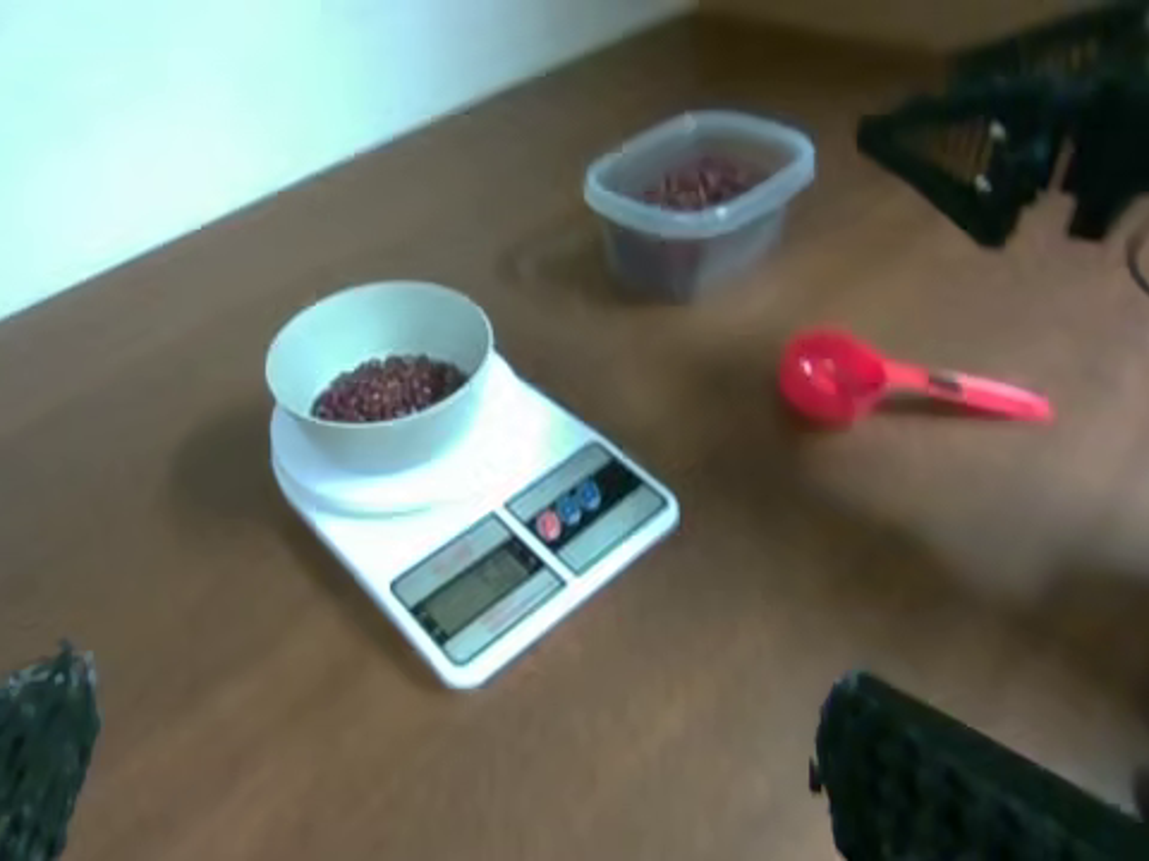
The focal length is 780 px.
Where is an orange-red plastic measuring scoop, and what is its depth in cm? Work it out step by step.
Pixel: (874, 381)
Edge pixels: (778, 372), (1049, 402)
Size in the image = sqrt((1049 - 778)^2 + (402 - 372)^2) = 273 px
True size: about 15.3 cm
Depth = focal length * true size / size in the image = 780 * 15.3 / 273 = 43.7 cm
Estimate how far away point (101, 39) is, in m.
0.586
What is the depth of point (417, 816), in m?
0.316
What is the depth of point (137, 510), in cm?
45.5
